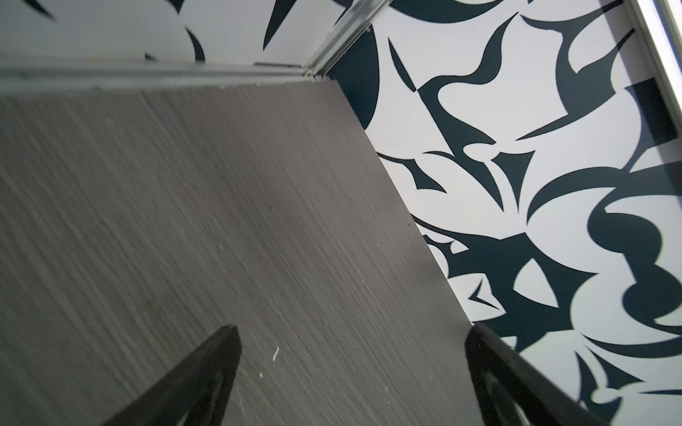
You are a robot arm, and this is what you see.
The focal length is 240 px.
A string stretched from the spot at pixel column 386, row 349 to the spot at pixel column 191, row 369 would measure 300 mm.
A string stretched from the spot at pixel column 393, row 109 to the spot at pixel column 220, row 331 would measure 479 mm.
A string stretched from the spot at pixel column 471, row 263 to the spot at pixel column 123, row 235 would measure 580 mm.
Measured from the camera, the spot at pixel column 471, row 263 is 539 mm away.
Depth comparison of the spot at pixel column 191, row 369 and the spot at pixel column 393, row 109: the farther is the spot at pixel column 393, row 109.
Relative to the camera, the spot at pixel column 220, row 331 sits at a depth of 84 mm.
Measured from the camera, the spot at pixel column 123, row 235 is 166 mm away.
